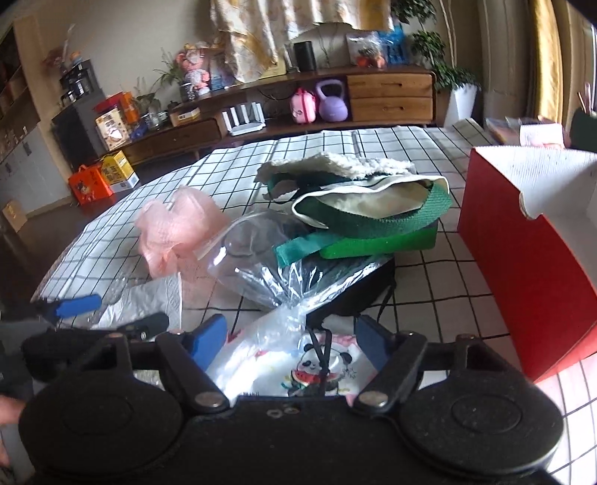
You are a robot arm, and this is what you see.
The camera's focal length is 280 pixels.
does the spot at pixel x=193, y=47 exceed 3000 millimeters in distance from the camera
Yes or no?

No

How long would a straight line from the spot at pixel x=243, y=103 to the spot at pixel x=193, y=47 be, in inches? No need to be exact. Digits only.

23

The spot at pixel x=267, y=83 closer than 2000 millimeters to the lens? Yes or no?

Yes

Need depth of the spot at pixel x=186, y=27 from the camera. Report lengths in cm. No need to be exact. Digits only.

132

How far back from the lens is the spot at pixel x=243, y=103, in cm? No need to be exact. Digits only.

158

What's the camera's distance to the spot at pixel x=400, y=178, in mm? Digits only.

198

